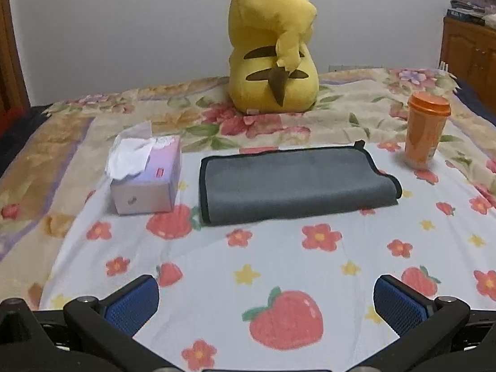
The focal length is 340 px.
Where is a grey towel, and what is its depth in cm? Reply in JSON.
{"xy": [294, 184], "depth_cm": 52.4}
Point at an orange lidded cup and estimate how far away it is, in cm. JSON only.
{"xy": [427, 130], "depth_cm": 54.4}
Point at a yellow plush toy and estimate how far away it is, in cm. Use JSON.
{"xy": [275, 38], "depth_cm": 74.6}
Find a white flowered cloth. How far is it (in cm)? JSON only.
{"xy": [288, 272], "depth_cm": 39.6}
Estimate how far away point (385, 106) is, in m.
0.905
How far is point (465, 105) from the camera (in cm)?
95.7
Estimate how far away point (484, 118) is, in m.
0.897
